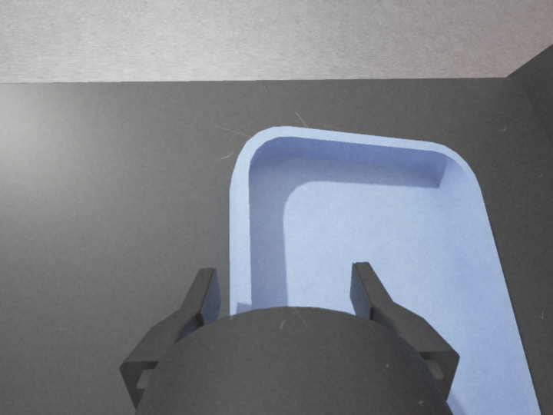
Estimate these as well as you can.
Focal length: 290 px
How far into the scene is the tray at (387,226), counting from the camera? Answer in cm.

22.3

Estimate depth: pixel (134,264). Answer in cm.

17.1

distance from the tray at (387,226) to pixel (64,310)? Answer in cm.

21.3

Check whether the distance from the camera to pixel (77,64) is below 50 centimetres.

no

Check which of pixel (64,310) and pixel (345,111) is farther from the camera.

pixel (345,111)

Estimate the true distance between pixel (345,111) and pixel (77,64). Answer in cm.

117.8

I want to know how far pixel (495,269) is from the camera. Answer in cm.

20.3

